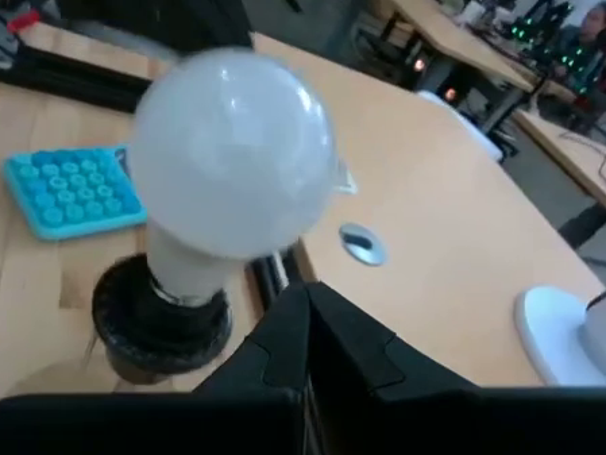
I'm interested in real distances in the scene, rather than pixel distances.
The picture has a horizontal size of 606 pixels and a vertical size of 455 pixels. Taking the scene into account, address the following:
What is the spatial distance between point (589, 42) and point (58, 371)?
14.198 ft

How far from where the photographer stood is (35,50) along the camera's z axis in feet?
1.809

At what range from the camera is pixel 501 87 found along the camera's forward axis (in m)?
3.048

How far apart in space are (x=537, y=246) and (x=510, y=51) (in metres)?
2.678

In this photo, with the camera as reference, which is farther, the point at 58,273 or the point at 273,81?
the point at 58,273

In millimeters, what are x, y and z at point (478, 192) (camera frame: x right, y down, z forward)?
(404, -81, 1052)

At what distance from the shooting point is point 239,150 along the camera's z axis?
12.8 cm

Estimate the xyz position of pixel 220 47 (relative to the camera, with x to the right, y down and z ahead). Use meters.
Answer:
(-0.028, -0.061, 0.149)

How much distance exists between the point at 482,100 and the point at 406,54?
685 mm

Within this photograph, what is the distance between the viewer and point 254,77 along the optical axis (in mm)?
135

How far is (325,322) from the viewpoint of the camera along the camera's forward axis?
0.275 feet

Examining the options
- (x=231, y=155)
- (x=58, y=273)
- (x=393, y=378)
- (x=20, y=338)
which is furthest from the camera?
(x=58, y=273)

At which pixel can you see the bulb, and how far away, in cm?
[234, 137], 12.7 cm

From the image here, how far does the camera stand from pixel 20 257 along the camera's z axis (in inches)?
14.56

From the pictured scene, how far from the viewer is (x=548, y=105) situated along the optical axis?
3632 millimetres

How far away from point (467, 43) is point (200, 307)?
2999mm

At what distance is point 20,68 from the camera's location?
51.7 centimetres

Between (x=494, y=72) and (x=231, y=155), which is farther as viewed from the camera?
(x=494, y=72)

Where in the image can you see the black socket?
(158, 317)
